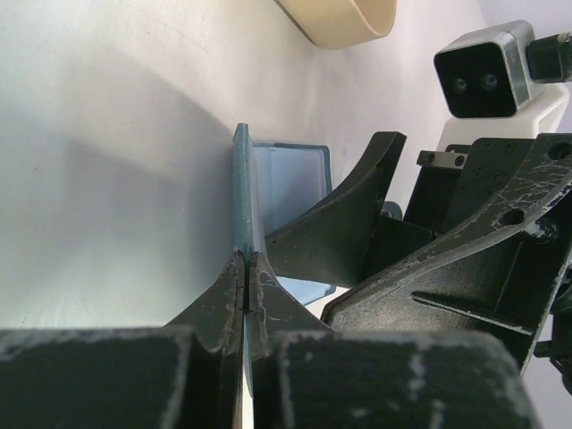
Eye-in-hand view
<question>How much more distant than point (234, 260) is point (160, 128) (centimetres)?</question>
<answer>3.4 cm.</answer>
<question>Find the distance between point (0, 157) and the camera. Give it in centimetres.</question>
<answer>11.6 cm.</answer>
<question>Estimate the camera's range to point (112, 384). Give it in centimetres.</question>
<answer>3.0 cm.</answer>
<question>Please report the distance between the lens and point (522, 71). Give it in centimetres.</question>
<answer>19.4 cm.</answer>
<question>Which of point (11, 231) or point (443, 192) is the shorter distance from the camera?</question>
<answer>Point (11, 231).</answer>
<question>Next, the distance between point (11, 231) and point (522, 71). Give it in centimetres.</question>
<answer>22.9 cm.</answer>
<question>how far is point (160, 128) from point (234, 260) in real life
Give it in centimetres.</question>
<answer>7.4 cm.</answer>
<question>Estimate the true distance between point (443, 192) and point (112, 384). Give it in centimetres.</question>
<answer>21.7 cm.</answer>
